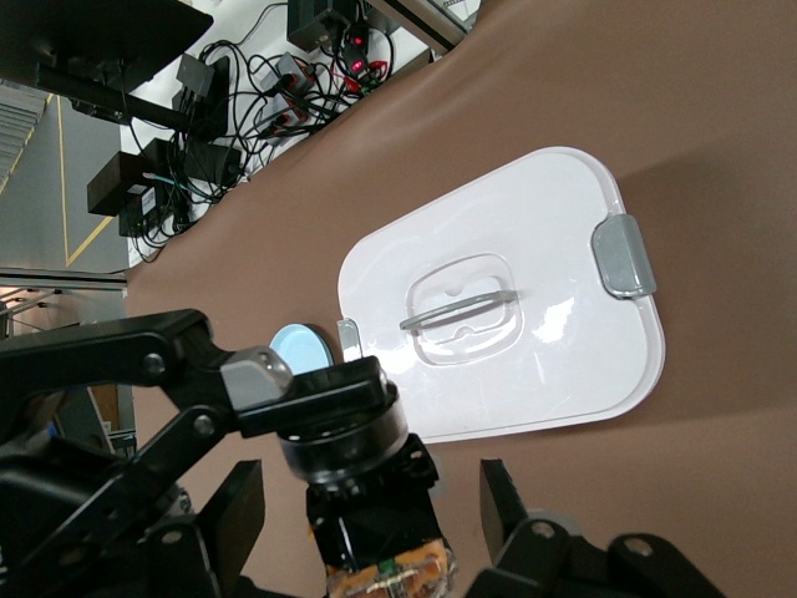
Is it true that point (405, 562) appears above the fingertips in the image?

No.

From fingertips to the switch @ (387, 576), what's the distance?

Approx. 1.6 in.

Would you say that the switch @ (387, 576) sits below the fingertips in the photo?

Yes.

